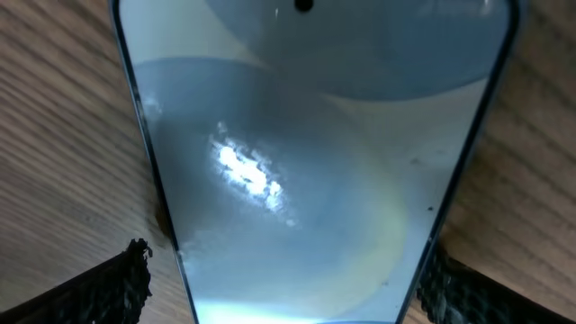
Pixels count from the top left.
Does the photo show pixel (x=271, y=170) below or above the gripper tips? Above
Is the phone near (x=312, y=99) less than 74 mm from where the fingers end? Yes
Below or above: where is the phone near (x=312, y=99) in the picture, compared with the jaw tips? Above
